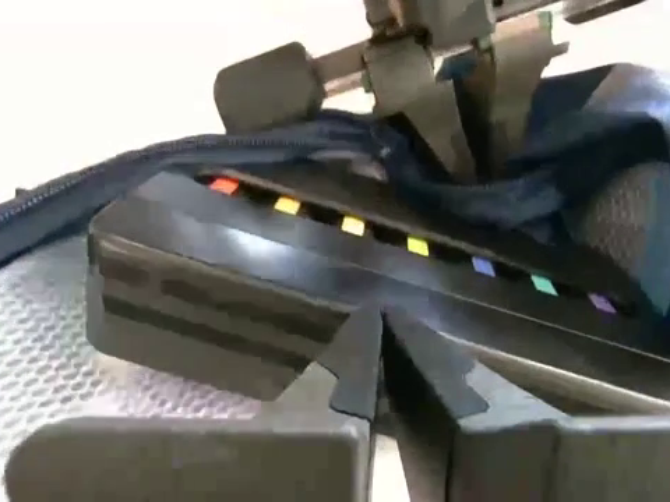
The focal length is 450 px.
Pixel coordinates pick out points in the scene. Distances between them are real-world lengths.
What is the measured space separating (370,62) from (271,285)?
0.09 metres

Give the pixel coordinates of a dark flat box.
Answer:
[321,265]

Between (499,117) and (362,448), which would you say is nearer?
(362,448)

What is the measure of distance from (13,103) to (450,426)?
0.761 feet

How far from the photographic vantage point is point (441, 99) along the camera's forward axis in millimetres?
162

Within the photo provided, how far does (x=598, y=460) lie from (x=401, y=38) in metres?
0.15

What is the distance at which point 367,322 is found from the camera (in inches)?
3.66

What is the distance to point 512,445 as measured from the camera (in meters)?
0.04

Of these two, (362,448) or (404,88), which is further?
(404,88)

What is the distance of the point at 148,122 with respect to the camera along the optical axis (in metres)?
0.21

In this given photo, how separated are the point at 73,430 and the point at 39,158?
0.658 ft

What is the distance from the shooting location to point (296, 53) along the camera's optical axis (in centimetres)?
15.9

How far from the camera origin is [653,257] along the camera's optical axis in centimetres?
16.5

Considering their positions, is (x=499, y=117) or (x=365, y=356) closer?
(x=365, y=356)

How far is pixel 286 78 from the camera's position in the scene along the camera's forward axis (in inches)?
6.43

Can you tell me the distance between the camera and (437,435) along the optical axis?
0.216 ft

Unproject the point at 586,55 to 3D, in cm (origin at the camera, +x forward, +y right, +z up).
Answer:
(27.2, 15.6, 12.1)

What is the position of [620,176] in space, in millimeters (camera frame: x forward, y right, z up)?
(174, 113, 30)
